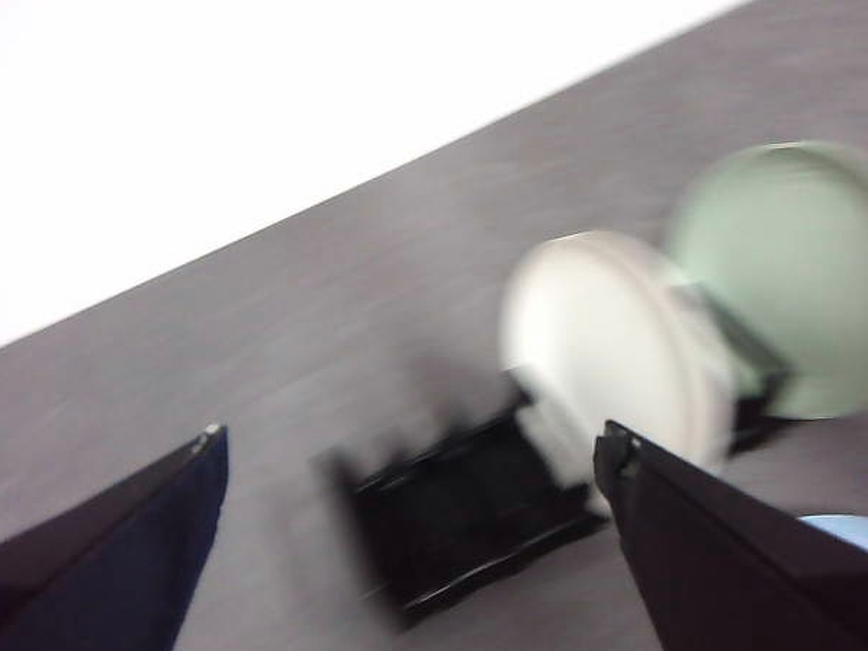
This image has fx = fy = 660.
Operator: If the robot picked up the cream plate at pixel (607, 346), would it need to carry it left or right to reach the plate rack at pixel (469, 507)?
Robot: Left
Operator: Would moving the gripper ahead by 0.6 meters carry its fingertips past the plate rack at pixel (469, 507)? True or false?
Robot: True
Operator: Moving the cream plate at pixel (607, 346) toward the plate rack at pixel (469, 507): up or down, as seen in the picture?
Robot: Down
